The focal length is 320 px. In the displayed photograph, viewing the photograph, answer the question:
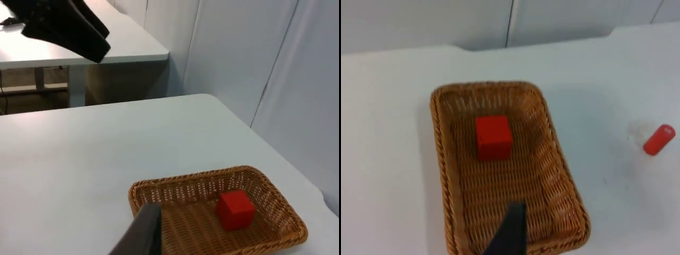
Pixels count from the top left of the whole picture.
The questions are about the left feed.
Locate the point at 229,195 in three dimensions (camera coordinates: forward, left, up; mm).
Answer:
(611, -115, -110)

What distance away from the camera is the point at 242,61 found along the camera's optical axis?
93.3 cm

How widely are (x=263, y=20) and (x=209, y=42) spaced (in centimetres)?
23.7

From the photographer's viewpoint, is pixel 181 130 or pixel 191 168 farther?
pixel 181 130

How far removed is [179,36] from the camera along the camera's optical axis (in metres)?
1.192

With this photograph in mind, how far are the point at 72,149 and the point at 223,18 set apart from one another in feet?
1.925

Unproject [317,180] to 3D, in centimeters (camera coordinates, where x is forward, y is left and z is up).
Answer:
(78.0, -35.6, -10.6)

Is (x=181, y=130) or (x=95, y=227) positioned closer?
(x=95, y=227)

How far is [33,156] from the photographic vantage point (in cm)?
70.2

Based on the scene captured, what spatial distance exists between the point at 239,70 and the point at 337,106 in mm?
324

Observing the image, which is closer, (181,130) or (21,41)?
(181,130)

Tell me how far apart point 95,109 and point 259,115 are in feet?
1.507

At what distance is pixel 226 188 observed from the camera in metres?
0.681

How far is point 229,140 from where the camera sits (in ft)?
2.895

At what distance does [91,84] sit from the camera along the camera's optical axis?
70.94 inches

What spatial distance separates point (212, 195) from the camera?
26.47 inches

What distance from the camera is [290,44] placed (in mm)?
781

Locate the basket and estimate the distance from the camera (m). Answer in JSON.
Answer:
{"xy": [185, 186], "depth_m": 0.636}
